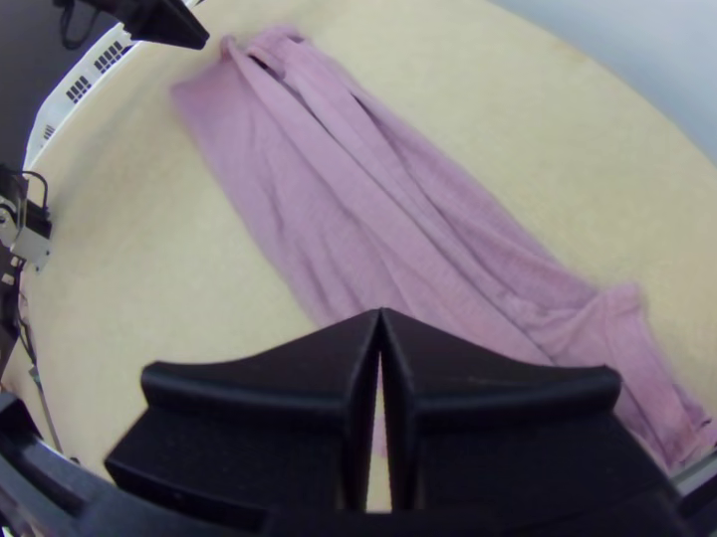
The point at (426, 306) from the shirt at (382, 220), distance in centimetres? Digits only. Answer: 6.9
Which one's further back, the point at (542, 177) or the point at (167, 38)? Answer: point at (167, 38)
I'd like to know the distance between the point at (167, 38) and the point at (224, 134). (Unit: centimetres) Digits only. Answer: 13.4
